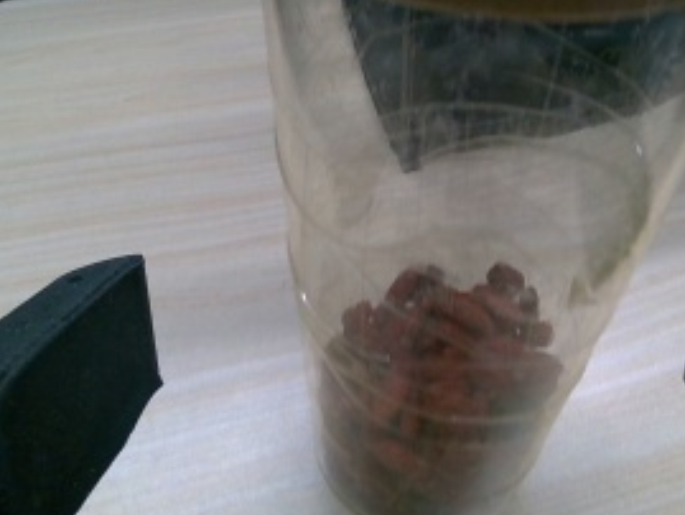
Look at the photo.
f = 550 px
Which has the lower depth value, point 80,200 or point 477,508? Answer: point 477,508
Which has the lower depth value, point 630,447 or point 6,149? Answer: point 630,447
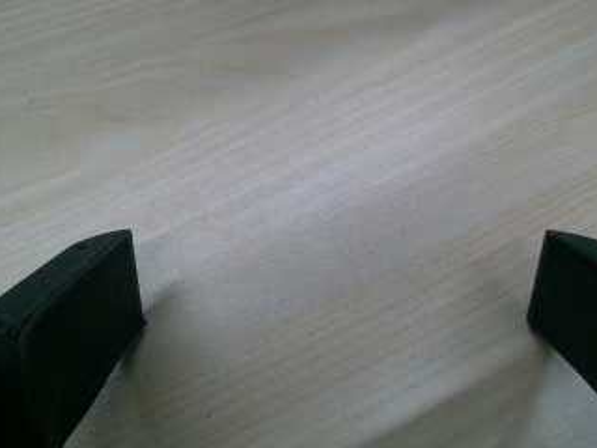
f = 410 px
Which has the lower depth value, point 306,342 or point 68,126? Answer: point 306,342
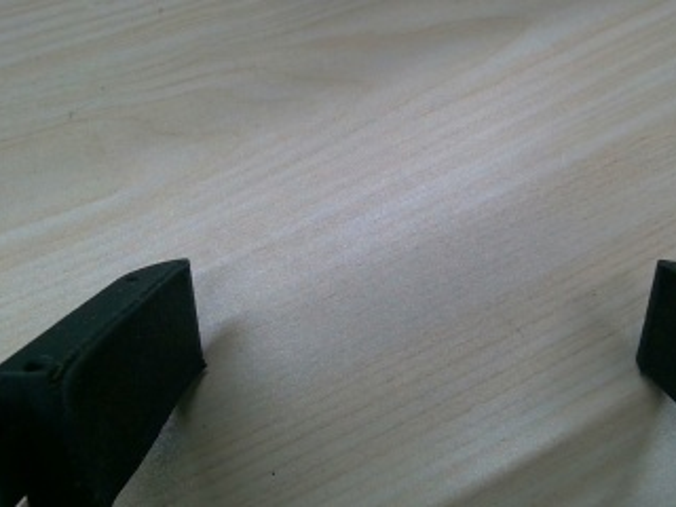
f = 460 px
Which has the lower depth value, point 419,448 or point 231,199? Answer: point 419,448
